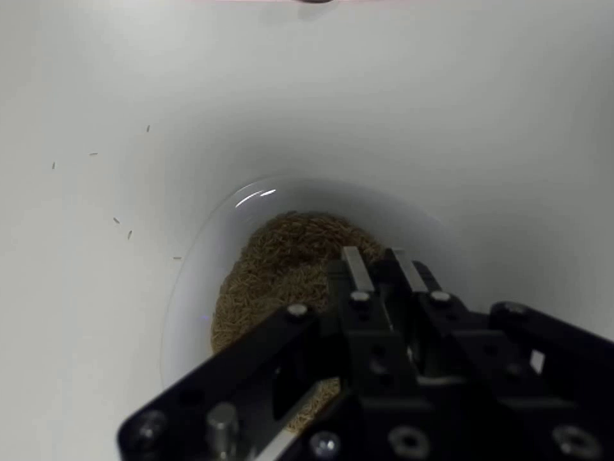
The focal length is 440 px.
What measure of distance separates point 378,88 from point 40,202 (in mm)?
323

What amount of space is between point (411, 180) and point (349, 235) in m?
0.082

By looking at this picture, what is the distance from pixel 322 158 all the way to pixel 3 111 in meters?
0.318

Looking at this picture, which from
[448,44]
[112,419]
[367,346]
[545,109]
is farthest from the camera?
[448,44]

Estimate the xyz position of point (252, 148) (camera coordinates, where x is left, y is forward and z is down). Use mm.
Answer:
(49, 390, -74)

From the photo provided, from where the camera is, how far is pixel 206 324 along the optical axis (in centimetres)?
34.6

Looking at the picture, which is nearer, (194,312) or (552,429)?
(552,429)

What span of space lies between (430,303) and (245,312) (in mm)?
224

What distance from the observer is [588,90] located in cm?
38.5

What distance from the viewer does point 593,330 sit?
328 mm

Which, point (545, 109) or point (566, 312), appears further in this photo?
point (545, 109)

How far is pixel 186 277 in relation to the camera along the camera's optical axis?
1.179 ft

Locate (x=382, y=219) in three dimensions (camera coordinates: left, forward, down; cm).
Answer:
(-6.2, 36.3, -0.9)

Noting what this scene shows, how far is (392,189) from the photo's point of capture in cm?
37.0

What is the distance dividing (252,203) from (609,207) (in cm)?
28.6

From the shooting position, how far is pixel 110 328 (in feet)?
1.152

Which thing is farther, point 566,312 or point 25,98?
point 25,98

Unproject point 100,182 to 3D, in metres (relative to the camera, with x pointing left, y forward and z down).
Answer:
(0.187, 0.390, -0.043)

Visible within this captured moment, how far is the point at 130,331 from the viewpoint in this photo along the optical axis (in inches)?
13.76

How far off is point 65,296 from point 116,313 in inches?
1.92

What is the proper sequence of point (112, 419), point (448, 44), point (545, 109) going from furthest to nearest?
point (448, 44), point (545, 109), point (112, 419)

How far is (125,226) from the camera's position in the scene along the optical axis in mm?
376

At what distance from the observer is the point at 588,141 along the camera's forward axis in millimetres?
371
